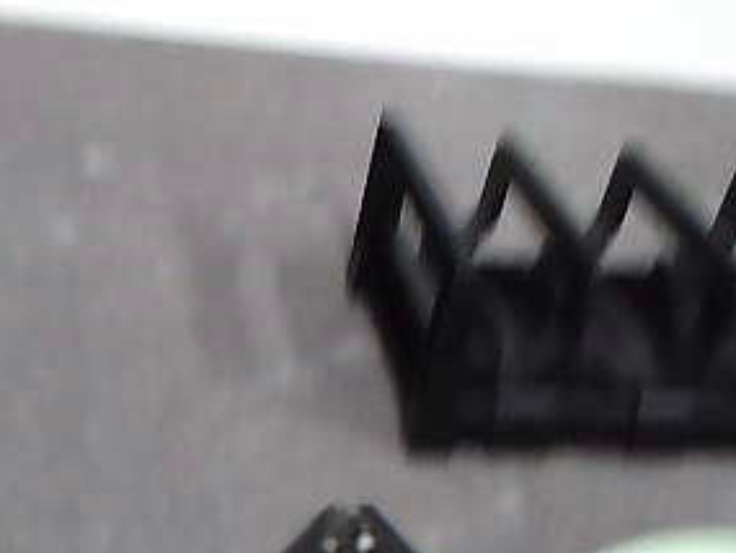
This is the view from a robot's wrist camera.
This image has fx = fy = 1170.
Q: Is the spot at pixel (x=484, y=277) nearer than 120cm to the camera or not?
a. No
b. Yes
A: b. Yes
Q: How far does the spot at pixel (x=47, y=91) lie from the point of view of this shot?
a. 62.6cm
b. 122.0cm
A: a. 62.6cm
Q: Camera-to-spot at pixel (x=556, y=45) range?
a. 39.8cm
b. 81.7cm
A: b. 81.7cm
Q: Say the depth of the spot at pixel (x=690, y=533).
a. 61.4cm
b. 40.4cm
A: b. 40.4cm
